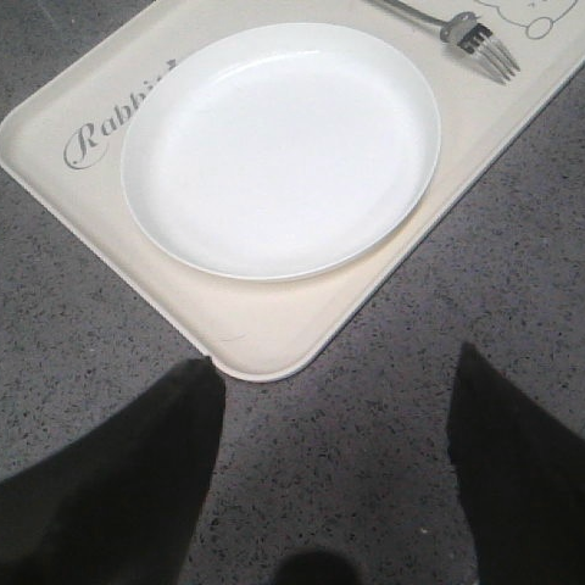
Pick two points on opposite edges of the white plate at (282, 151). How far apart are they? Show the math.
True size ≈ 18.4 cm
Opposite edges: (123, 151), (438, 151)
Size in the image = 438 - 123 = 315 px
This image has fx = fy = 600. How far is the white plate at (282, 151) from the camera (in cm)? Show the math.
Distance = focal length · true size / size in the image = 600 · 18.4 / 315 = 35.0 cm
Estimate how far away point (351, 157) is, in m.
0.35
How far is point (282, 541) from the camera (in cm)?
26.2
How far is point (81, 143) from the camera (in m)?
0.39
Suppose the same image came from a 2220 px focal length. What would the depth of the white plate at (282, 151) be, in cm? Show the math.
Distance = focal length · true size / size in the image = 2220 · 18.4 / 315 = 129.7 cm
